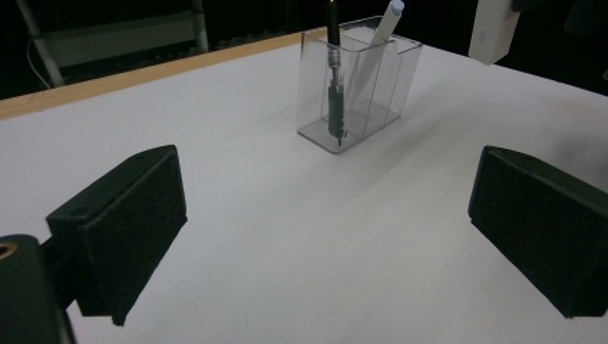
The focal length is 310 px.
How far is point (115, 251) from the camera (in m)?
0.061
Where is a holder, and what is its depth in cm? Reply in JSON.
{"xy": [376, 66], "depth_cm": 27.4}
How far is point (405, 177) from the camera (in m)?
0.288
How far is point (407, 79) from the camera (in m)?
0.334
